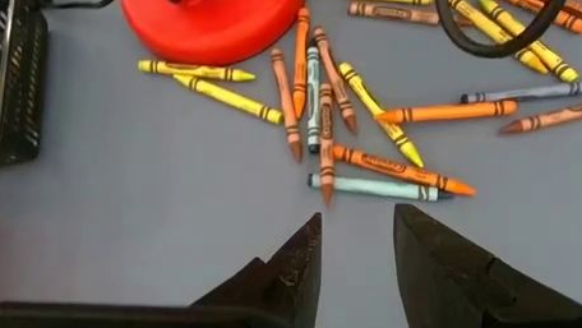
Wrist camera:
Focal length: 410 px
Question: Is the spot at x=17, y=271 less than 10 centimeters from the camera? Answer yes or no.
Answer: No

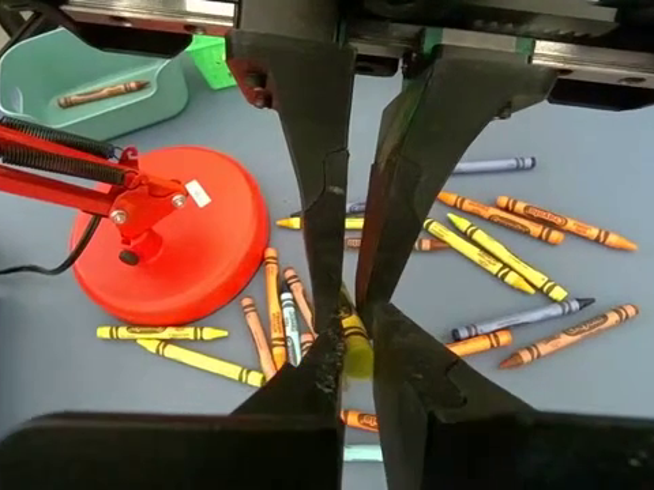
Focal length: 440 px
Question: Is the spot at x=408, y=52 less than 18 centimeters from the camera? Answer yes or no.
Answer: Yes

